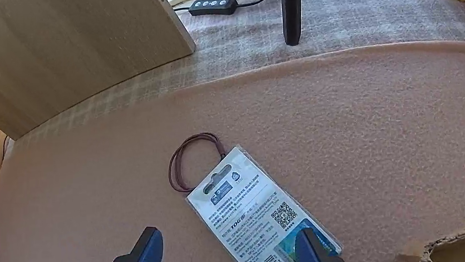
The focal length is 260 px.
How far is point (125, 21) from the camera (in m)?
0.232
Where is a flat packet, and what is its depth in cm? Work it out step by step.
Pixel: (256, 226)
Endpoints: (231, 255), (290, 196)
Size in the image = √((290 - 231)² + (255 - 196)²) = 83 px
Actual size ≈ 5.7 cm
Depth = focal length · actual size / size in the image = 260 · 5.7 / 83 = 17.9 cm
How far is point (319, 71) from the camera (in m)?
0.194
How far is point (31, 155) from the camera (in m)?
0.397
